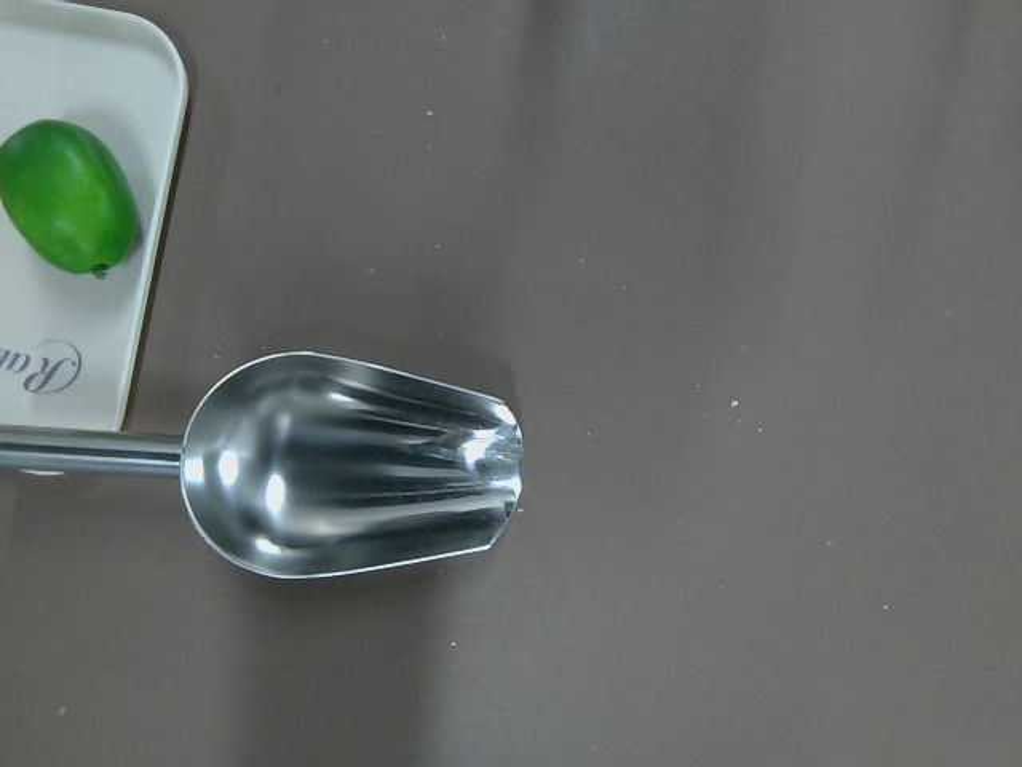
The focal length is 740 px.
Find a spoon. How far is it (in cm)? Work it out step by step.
Location: (321, 464)
Opposite edges: (261, 358), (261, 572)
Apparent span = 572 − 358 = 214 px
True span ≈ 9.4 cm
Distance = focal length × true span ÷ apparent span = 740 × 9.4 ÷ 214 = 32.5 cm
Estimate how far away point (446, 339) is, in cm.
35.7
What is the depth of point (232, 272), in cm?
35.8
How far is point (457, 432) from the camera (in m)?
0.338
